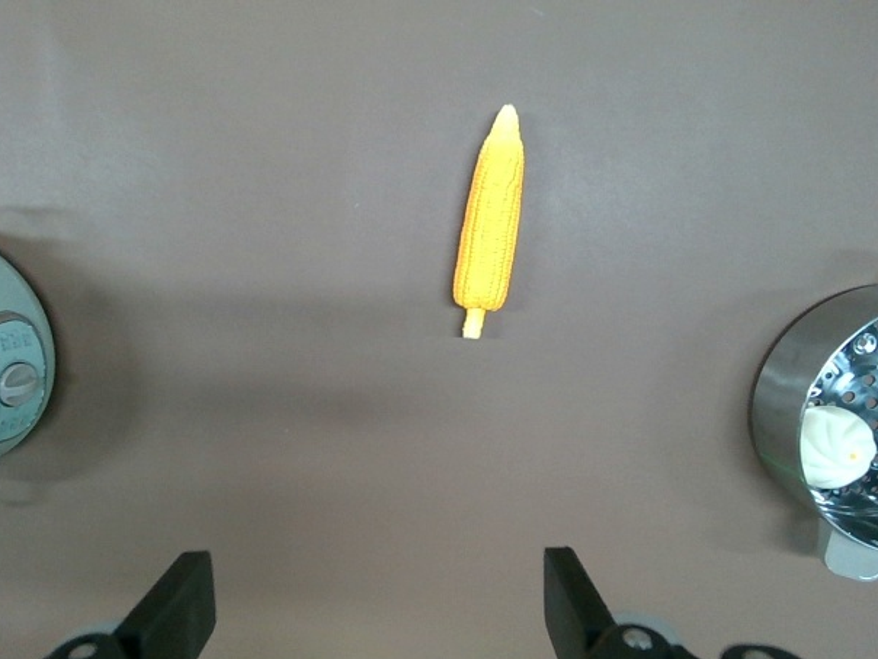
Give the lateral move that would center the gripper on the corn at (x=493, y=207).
right: 8.0 cm
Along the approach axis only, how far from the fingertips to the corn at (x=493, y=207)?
34.4 cm
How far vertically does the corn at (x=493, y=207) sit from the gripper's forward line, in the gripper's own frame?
up: 14.6 cm
